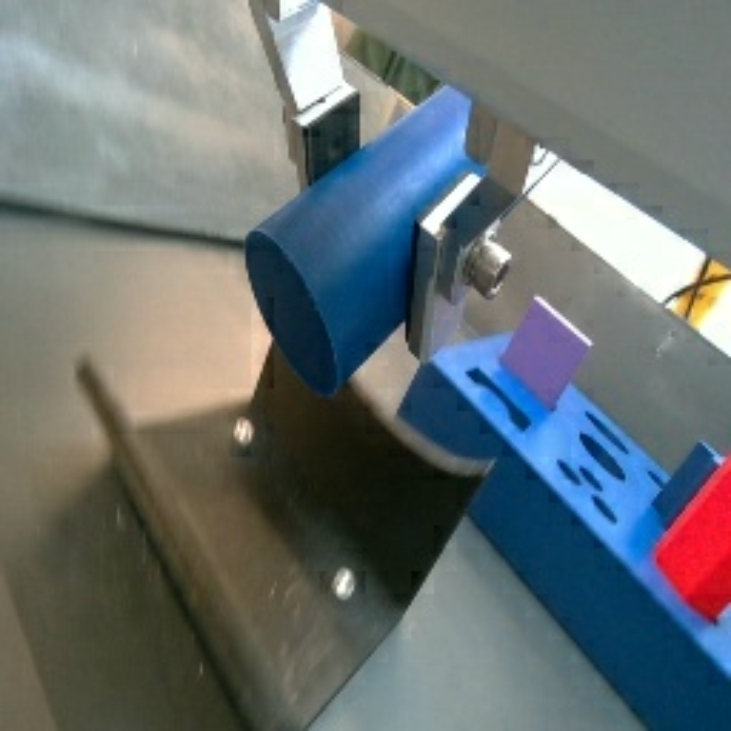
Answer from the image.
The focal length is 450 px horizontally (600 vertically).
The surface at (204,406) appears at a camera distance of 23.9 cm.
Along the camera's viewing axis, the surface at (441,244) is 10.9 cm out.
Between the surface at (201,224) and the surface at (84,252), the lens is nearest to the surface at (84,252).
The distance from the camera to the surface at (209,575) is 16.7 cm.
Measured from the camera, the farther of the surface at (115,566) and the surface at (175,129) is the surface at (175,129).
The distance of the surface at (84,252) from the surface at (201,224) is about 10.3 cm.
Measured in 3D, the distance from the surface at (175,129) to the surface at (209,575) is 28.7 cm.
